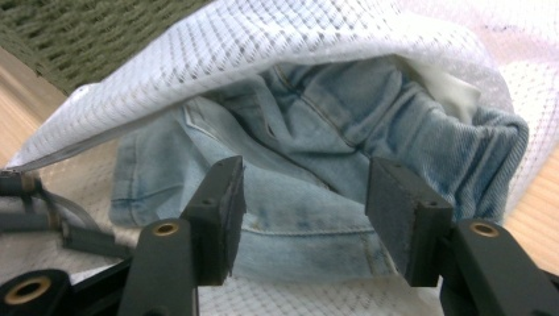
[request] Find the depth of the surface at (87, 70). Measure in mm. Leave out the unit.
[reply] 248
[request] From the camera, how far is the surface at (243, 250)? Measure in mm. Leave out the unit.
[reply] 169
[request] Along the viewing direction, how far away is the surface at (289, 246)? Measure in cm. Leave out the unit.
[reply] 16.4
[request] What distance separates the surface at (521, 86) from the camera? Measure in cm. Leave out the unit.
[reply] 23.4
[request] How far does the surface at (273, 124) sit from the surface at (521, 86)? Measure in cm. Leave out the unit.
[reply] 21.3
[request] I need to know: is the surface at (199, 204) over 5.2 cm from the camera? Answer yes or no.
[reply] yes
